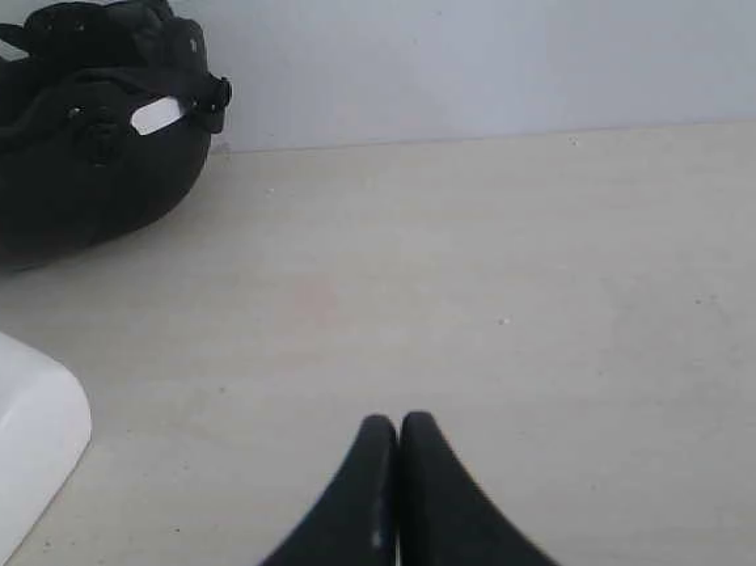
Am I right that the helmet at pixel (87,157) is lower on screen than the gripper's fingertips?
no

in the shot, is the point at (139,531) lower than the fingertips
yes

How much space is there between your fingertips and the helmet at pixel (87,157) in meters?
0.381m

